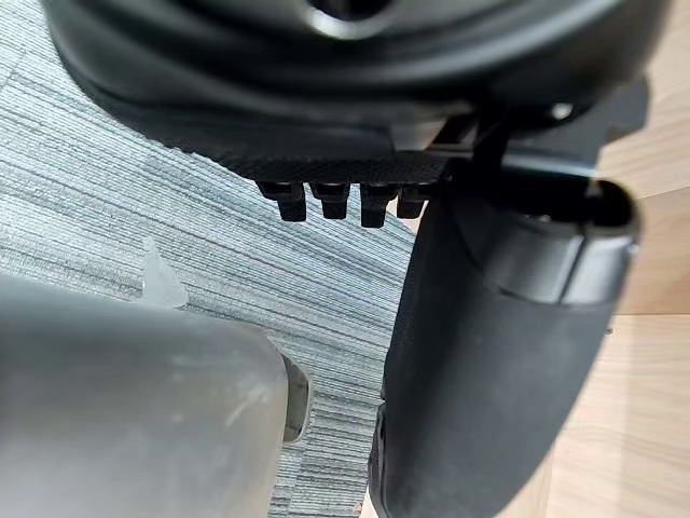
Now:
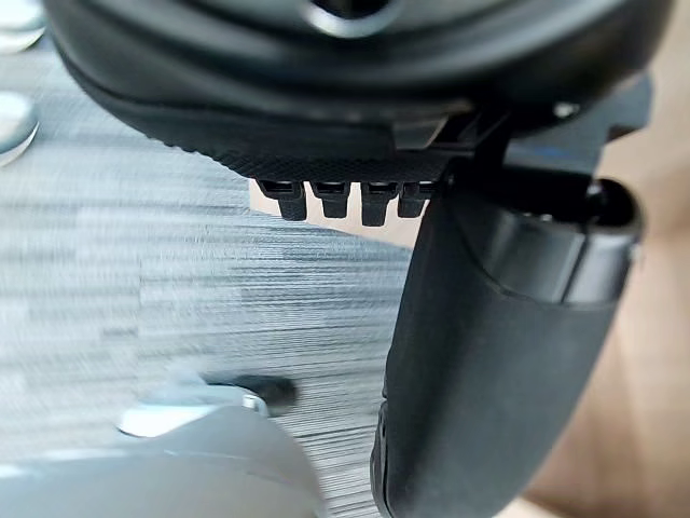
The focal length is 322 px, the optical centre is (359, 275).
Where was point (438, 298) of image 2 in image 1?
on the gripper
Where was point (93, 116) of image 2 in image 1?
out of view
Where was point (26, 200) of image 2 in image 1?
out of view
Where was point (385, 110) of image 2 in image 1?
on the gripper
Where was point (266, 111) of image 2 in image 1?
on the gripper
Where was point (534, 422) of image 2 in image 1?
on the gripper
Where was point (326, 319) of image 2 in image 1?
[248, 245]
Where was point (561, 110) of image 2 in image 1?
on the gripper
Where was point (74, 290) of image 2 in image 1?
out of view
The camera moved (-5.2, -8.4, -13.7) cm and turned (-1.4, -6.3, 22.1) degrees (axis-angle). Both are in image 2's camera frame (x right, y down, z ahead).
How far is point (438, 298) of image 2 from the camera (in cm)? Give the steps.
Match in image 1: it moves with the camera, so can't triangulate
Depth by eye ~ 5.7 cm
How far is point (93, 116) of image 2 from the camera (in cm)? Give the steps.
Match in image 1: out of view, so can't triangulate
Depth by eye ~ 56.6 cm
